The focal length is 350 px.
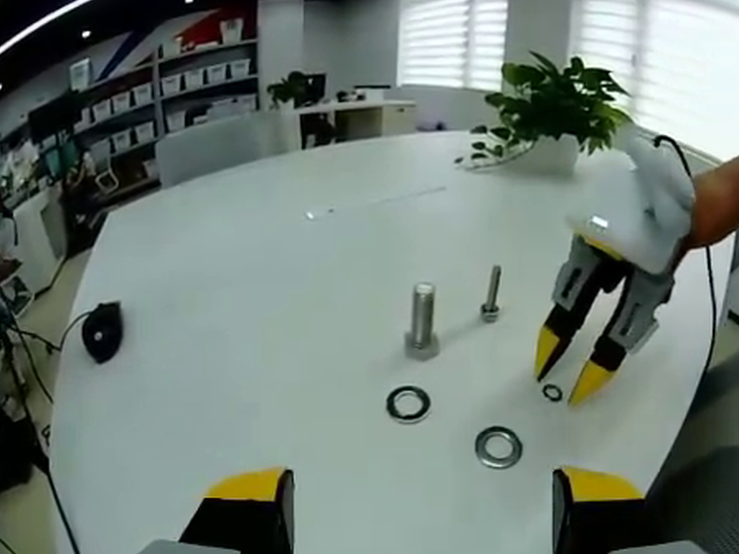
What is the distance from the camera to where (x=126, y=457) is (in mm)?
216

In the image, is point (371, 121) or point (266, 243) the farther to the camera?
point (371, 121)

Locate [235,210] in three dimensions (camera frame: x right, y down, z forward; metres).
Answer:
(-0.272, -0.139, 0.662)

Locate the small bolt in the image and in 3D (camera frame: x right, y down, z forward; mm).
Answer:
(492,295), at (123, 18, 334)

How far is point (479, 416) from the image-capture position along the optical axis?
0.808 feet

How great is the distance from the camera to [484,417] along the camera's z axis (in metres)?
0.245

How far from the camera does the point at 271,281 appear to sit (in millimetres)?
427

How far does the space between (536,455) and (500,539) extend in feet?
0.240

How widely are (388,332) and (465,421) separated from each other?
12.1 centimetres

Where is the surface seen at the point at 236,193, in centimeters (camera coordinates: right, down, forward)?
(-31.0, -19.8, 75.8)

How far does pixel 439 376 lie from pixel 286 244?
1.048 ft

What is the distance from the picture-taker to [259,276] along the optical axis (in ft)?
1.441

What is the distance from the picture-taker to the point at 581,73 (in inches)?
27.48

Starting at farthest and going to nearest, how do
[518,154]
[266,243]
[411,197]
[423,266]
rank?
[518,154] → [411,197] → [266,243] → [423,266]

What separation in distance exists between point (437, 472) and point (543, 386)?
0.412ft

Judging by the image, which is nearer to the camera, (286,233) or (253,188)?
(286,233)

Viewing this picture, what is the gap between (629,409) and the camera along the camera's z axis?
22.8 centimetres

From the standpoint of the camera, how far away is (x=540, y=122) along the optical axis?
772 millimetres
